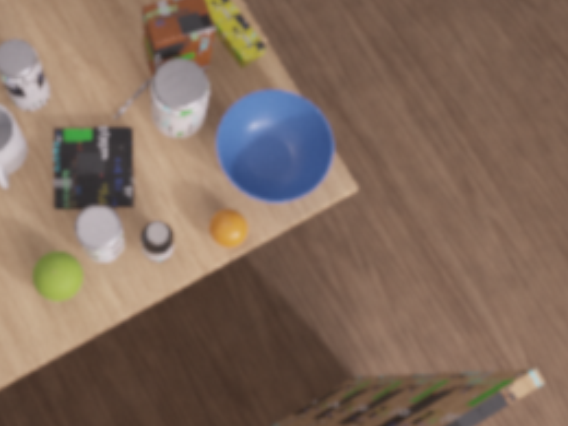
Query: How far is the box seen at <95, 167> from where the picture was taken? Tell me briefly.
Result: I'd say 1.20 m.
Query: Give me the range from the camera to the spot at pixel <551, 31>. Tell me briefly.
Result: Roughly 2.31 m.
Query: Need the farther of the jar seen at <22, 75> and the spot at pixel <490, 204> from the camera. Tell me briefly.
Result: The spot at pixel <490, 204> is the farther one.
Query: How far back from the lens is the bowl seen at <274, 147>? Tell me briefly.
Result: Around 1.28 m.
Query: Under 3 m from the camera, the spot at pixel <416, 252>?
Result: Yep.
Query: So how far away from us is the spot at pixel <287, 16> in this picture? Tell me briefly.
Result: Roughly 2.19 m.
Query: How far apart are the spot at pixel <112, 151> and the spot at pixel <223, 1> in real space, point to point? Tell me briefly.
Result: I get 0.32 m.
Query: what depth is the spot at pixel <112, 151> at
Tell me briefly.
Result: It's about 1.21 m away.
